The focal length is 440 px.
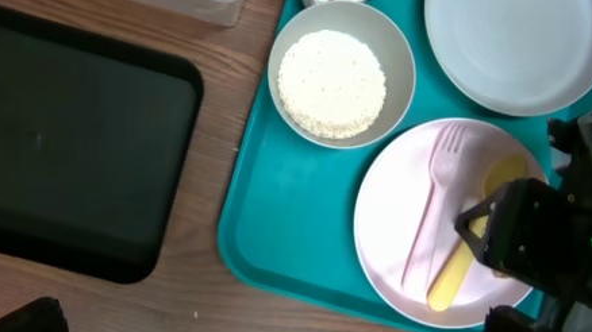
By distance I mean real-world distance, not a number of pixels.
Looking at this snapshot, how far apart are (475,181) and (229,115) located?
0.763 ft

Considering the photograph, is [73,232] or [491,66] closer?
[73,232]

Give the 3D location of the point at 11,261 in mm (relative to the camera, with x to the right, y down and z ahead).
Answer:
(-247, 83, 367)

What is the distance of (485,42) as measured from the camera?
41.3cm

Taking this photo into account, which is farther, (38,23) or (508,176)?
(508,176)

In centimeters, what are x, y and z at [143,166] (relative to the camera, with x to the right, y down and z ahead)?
(-13.3, 0.1, 37.8)

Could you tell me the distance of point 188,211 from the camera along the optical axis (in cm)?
38.5

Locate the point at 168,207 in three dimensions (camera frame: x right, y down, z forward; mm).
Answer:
(-112, 36, 380)

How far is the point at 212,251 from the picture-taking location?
1.273 feet

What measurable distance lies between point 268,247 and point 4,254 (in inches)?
9.00

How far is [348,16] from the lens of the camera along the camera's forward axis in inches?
14.42

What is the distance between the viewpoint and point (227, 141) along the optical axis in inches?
15.34

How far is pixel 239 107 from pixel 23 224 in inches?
8.36

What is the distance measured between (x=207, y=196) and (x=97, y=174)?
9.6 centimetres

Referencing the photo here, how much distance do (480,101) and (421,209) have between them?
0.11 metres

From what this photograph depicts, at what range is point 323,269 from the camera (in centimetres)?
39.6

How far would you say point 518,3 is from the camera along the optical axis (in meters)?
0.42

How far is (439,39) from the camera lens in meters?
0.41

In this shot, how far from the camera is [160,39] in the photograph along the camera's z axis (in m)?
0.38

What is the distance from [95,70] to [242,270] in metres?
0.21
